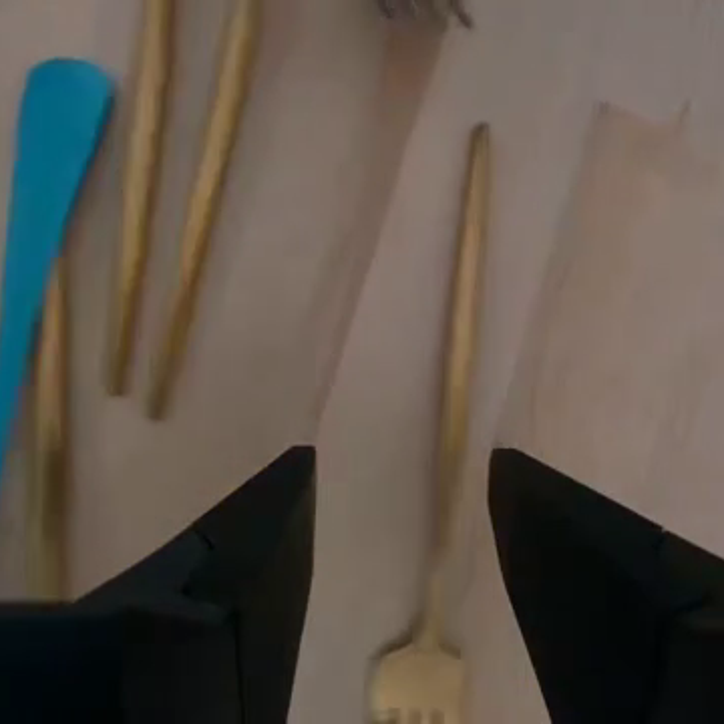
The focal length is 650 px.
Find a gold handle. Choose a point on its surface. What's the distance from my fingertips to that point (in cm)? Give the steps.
Where the fingertips would meet: at (413, 481), depth ≈ 11.0 cm
Gold handle: at (465, 284), depth ≈ 17.2 cm
Ahead = object depth − fingertip depth = 17.2 − 11.0 = 6.2 cm
Right of the fingertips ≈ 2.0 cm
Down from the fingertips ≈ -4.1 cm
Total distance = √(ahead² + right² + down²) = √(6.2² + 2.0² + (-4.1)²) = 7.7 cm
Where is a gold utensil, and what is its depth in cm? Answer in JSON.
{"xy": [417, 684], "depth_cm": 16.7}
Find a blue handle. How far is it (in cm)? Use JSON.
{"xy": [69, 91], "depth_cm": 15.6}
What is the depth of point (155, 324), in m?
0.160
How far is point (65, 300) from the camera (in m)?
0.156
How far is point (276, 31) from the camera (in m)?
0.166
